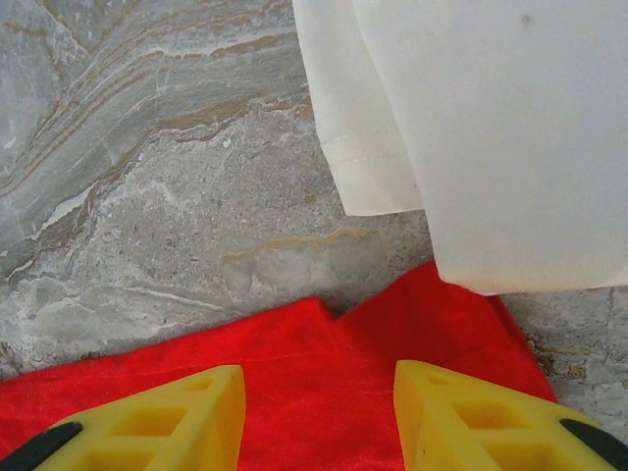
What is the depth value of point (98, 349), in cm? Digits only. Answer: 20.6
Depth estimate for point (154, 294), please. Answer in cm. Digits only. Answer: 17.9
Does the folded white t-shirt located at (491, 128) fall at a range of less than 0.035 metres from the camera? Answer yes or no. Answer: No
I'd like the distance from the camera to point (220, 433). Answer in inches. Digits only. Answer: 2.9
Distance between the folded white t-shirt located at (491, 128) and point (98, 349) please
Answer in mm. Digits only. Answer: 216
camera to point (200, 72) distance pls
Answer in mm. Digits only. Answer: 149
